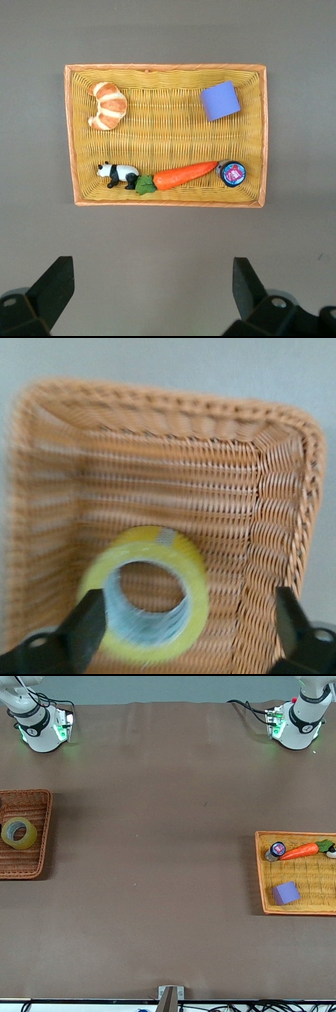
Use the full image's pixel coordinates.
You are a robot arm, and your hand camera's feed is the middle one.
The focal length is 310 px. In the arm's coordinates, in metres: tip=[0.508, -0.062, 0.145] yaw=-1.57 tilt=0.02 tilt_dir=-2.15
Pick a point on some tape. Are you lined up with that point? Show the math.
Tape: pixel (146, 593)
Going straight down, the gripper lands at: (196, 525)
Error right in the picture ≈ -0.051 m
Error up in the picture ≈ -0.068 m
Picture right, in the arm's axes = (cos(yaw), sin(yaw)) = (cos(-1.57), sin(-1.57)) = (0.001, -1.000)
Picture up, in the arm's axes = (-sin(yaw), cos(yaw)) = (1.000, 0.001)
Move = error right × picture right + error up × picture up = -0.051 × (0.001, -1.000) + (-0.068) × (1.000, 0.001) = (-0.068, 0.051) m
New position = tip + move = (0.508, -0.062) + (-0.068, 0.051) = (0.440, -0.011) m
Length of the move = √((-0.068)² + 0.051²) = 0.085 m
Lined up (within 0.02 m)? 0.085 ≥ 0.02, so no
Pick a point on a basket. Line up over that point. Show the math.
Basket: pixel (282, 489)
Going straight down, the gripper lands at: (196, 525)
Error right in the picture ≈ 0.073 m
Error up in the picture ≈ 0.039 m
Picture right, in the arm's axes = (cos(yaw), sin(yaw)) = (cos(-1.57), sin(-1.57)) = (0.001, -1.000)
Picture up, in the arm's axes = (-sin(yaw), cos(yaw)) = (1.000, 0.001)
Move = error right × picture right + error up × picture up = 0.073 × (0.001, -1.000) + 0.039 × (1.000, 0.001) = (0.039, -0.073) m
New position = tip + move = (0.508, -0.062) + (0.039, -0.073) = (0.547, -0.135) m
Length of the move = √(0.039² + (-0.073)²) = 0.083 m
Lined up before the move (within 0.02 m)? 0.083 ≥ 0.02, so no
